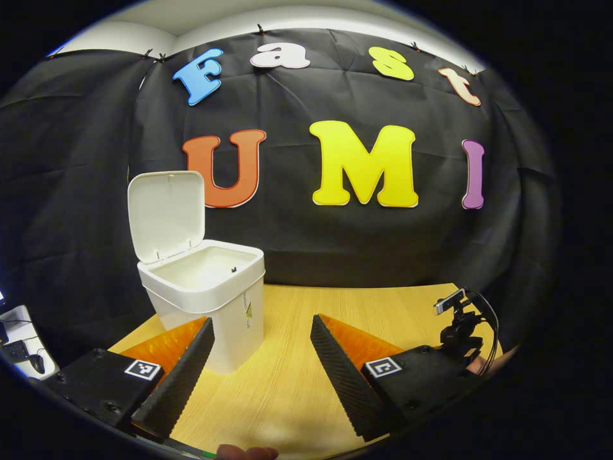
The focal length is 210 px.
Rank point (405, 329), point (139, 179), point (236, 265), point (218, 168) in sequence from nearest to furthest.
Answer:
point (139, 179) < point (236, 265) < point (405, 329) < point (218, 168)

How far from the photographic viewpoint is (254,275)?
35.4cm

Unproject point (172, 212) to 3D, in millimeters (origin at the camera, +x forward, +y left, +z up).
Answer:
(338, 260, 42)

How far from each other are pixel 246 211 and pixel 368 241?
1.363ft

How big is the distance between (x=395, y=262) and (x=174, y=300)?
2.187 ft

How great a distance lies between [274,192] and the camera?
2.060 ft

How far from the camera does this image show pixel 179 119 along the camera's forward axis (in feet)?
1.86

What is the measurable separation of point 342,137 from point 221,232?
0.54 metres

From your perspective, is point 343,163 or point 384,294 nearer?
point 343,163

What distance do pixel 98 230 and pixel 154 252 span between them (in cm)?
46.8

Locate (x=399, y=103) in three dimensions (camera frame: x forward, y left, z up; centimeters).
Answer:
(52.2, -34.8, 48.3)

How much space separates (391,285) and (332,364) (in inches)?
27.52

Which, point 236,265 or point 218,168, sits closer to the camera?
point 236,265

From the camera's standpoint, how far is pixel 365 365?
7.2 centimetres

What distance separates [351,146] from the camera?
0.57 m

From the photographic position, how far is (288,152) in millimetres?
593

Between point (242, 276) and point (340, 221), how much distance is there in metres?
0.40

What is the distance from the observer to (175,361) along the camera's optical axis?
65mm

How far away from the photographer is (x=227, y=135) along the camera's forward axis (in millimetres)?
588

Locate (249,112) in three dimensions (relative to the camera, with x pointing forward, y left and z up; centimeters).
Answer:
(56.6, 16.7, 45.3)

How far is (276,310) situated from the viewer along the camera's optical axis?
596mm

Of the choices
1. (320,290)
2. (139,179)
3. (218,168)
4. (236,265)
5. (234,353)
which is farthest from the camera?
(320,290)

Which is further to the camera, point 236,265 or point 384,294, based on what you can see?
point 384,294
